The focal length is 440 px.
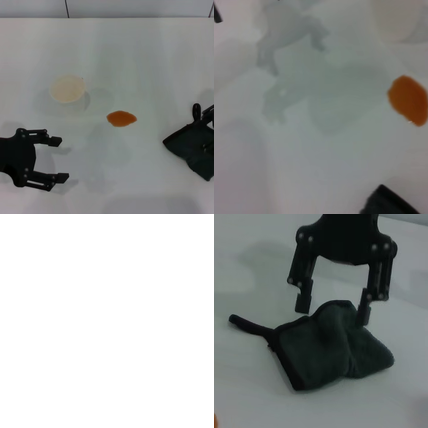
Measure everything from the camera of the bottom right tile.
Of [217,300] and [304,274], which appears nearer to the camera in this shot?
[304,274]

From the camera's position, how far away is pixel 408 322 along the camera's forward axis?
54.5 cm

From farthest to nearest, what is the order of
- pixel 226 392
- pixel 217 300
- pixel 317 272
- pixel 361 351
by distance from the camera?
1. pixel 317 272
2. pixel 217 300
3. pixel 361 351
4. pixel 226 392

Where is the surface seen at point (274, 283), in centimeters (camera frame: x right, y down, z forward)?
(-5.9, -4.8, 56.7)

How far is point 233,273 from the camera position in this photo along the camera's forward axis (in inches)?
22.44

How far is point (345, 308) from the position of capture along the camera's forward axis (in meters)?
0.475

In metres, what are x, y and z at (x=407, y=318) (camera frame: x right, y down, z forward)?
(0.104, -0.003, 0.553)

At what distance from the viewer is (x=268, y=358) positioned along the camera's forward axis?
433 millimetres

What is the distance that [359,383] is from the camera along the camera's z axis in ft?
1.403

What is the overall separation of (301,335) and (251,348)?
0.170 feet

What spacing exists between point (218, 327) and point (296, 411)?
0.459ft

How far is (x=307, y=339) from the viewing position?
17.45 inches

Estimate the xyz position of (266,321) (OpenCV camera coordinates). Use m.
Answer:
(-0.060, 0.001, 0.489)

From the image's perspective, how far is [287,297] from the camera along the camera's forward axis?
1.783 ft

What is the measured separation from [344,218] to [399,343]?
0.563ft

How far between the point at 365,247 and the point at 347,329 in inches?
3.57

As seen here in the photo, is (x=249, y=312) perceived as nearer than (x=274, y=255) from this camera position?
Yes

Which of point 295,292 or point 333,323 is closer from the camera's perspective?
point 333,323

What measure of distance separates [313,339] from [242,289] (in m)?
0.142

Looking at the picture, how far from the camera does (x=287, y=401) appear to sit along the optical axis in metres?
0.387

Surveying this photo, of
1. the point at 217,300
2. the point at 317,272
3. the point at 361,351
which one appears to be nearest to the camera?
the point at 361,351

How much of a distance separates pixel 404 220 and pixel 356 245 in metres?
0.504

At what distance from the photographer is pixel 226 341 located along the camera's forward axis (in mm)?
443
